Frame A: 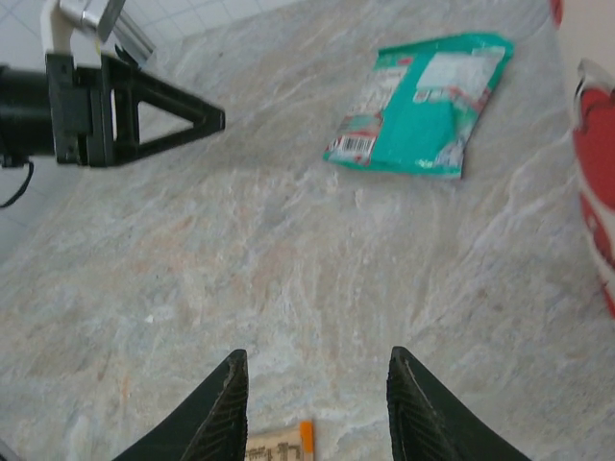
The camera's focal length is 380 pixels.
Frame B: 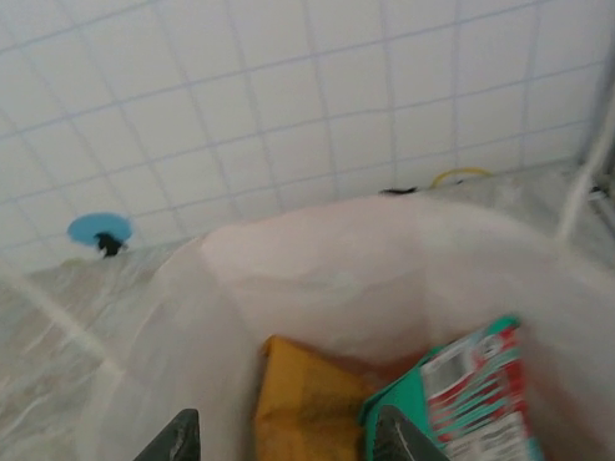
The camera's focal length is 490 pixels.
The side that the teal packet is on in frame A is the right.
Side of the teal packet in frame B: right.
